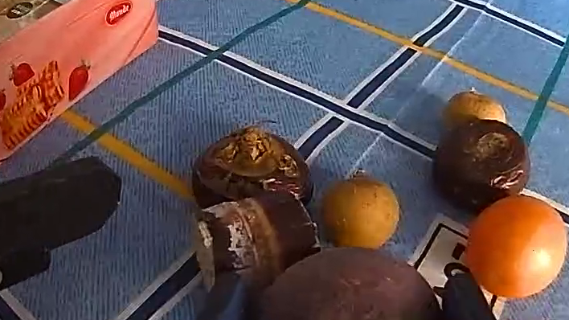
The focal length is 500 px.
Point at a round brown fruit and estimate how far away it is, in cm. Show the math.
Location: (361, 207)
Opposite edges: (321, 206), (400, 213)
Size in pixels = sqrt((400 - 321)**2 + (213 - 206)**2) = 79 px
Physical size ~ 2.6 cm
Depth = focal length * physical size / size in pixels = 500 * 2.6 / 79 = 16.5 cm
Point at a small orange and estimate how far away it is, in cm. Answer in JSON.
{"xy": [517, 244], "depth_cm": 14.8}
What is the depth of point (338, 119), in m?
0.22
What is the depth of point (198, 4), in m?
0.28
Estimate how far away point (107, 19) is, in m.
0.21
